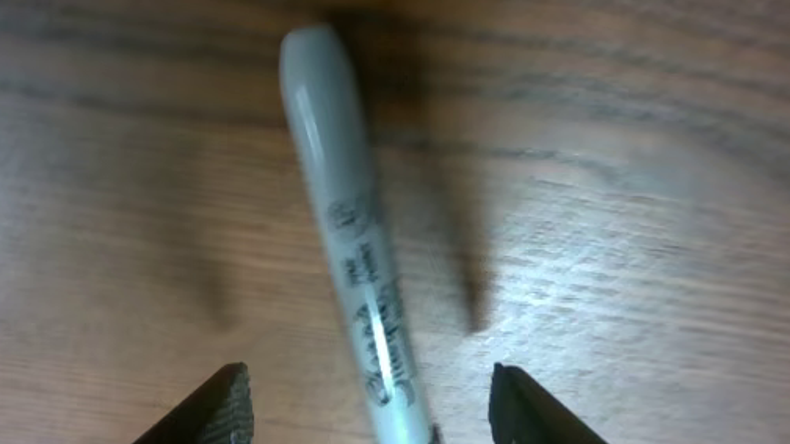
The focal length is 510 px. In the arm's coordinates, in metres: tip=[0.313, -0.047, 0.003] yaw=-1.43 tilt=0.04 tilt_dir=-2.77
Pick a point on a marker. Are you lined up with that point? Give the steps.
Marker: at (355, 267)
Going straight down, the gripper lands at: (372, 377)
Offset right in the picture ≈ -0.003 m
Offset up in the picture ≈ 0.025 m
Picture right, in the arm's axes = (cos(yaw), sin(yaw)) = (cos(-1.43), sin(-1.43)) = (0.140, -0.990)
Picture up, in the arm's axes = (-sin(yaw), cos(yaw)) = (0.990, 0.140)
Move = offset right × picture right + offset up × picture up = -0.003 × (0.140, -0.990) + 0.025 × (0.990, 0.140) = (0.024, 0.006) m
Target = tip + move = (0.313, -0.047) + (0.024, 0.006) = (0.337, -0.041) m
Distance to move = √(0.024² + 0.006²) = 0.025 m
Lined up (within 0.02 m)? 0.025 ≥ 0.02, so no
